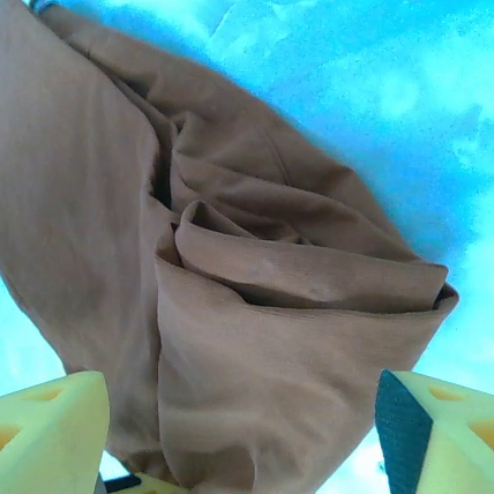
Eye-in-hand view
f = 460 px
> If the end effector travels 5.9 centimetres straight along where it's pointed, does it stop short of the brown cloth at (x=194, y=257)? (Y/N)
Y
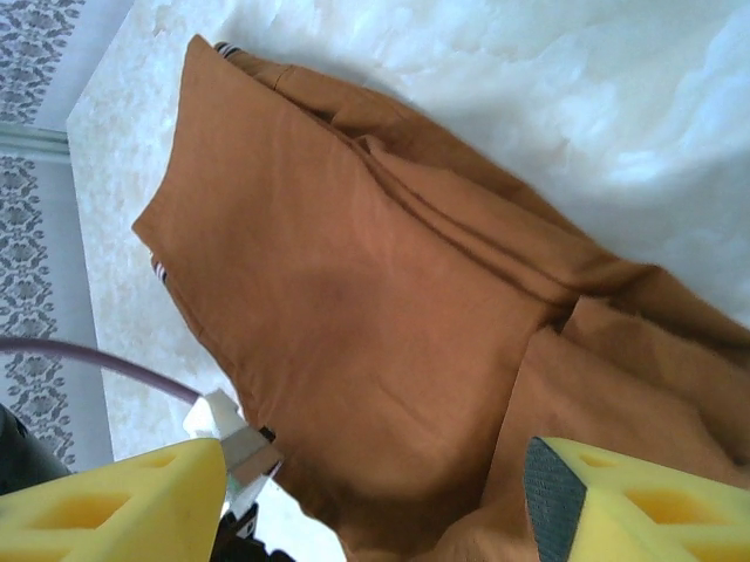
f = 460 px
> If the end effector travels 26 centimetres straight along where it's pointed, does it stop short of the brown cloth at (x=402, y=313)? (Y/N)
N
